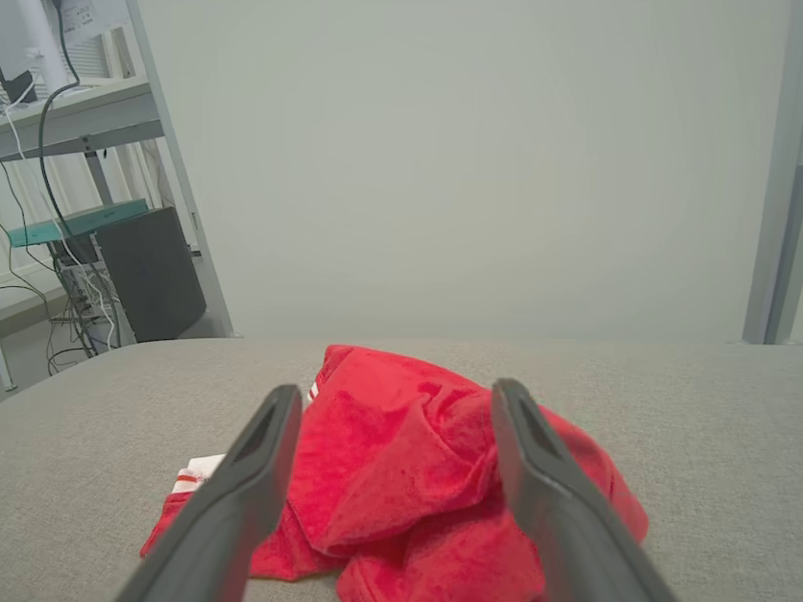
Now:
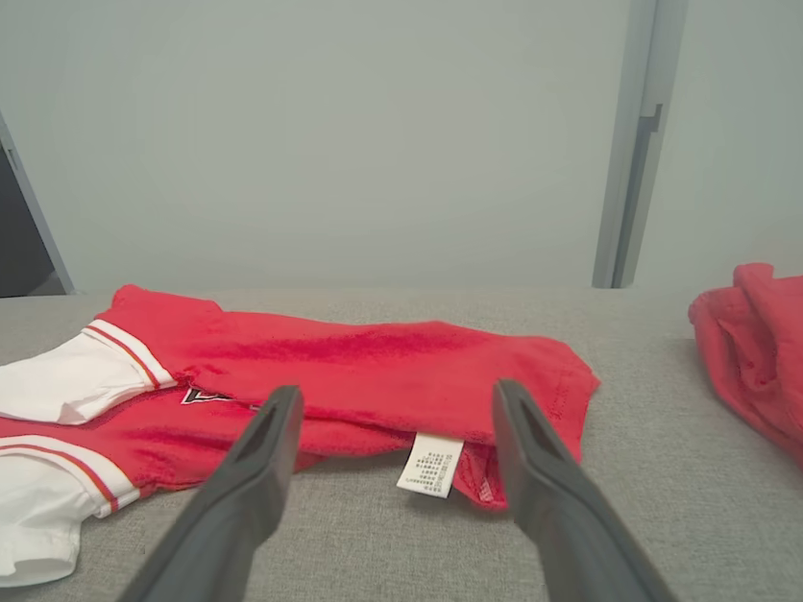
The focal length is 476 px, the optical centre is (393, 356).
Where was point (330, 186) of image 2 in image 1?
[467, 240]
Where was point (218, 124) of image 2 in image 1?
[368, 188]
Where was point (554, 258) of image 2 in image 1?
[700, 310]
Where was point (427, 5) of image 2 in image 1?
[571, 72]
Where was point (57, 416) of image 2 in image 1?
hidden
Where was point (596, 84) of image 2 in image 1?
[749, 135]
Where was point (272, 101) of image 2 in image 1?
[418, 166]
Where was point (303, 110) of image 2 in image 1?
[445, 173]
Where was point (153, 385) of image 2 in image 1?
hidden
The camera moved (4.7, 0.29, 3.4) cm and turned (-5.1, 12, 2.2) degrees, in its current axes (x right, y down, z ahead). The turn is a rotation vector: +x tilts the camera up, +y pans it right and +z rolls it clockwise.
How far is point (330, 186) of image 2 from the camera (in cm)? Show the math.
In image 1: (467, 240)
Lens distortion: small
Without the rotation = (467, 240) rotated by (5.1, -12, -2.2) degrees = (362, 194)
Disparity in x = 362 - 330 = 32 px
Pixels from centre = 362 - 393 = -31 px
Depth = (focal length × move right - pixels from centre × move ahead) / disparity = (476 × 4.7 - (-31) × 3.4) / 32 = (2237.2 - (-105.4)) / 32 = 2342.6 / 32 = 73.2 cm
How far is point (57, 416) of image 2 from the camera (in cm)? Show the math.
In image 1: hidden, so can't triangulate
Depth by eye ≈ 29.7 cm
